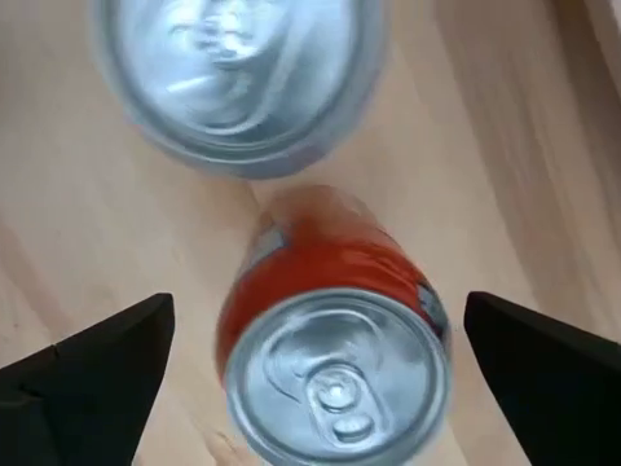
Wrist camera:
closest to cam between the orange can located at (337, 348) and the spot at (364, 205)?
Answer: Going with the orange can located at (337, 348).
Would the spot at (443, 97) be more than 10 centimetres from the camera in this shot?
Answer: Yes.
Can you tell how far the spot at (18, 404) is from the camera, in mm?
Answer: Around 53 millimetres.
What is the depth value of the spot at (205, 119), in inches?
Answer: Somewhere near 3.4 inches.
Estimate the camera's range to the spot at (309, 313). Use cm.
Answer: 9.2 centimetres or so.
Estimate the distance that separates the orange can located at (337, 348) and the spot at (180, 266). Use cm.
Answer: approx 14.0 centimetres
